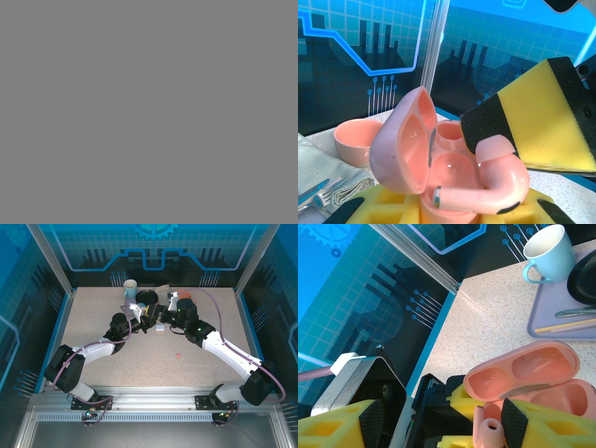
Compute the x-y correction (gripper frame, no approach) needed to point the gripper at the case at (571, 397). Right 5.9 centimeters; up 0.9 centimeters
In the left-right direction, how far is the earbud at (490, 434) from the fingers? Right 2.3 centimeters
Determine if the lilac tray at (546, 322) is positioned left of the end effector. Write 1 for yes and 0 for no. 0
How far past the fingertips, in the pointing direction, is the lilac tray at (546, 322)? 32.7 centimeters
